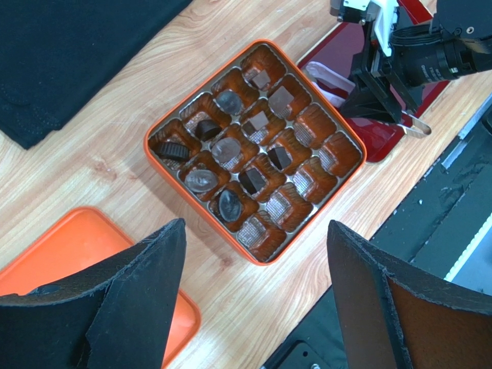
Provide the 3D position vector of the orange lid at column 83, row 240 in the camera's frame, axes x right, y down, z forward, in cm.
(-18.3, 5.5, 34.7)

